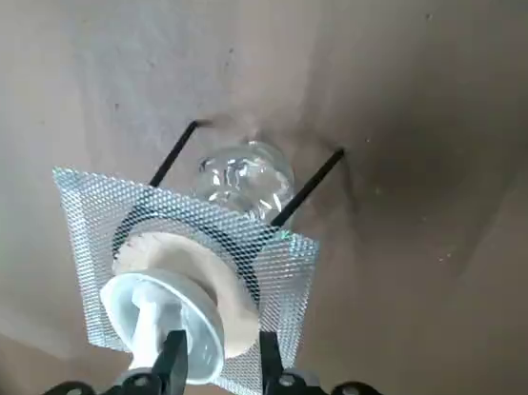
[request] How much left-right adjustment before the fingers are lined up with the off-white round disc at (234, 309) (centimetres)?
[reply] right 0.4
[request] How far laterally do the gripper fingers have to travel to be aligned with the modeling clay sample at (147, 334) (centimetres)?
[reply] left 3.1
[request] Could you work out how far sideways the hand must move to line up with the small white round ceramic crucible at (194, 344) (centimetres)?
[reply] left 1.3
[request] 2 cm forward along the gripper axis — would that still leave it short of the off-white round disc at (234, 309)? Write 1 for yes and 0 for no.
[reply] 0
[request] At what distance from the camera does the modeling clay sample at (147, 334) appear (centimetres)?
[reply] 15.0
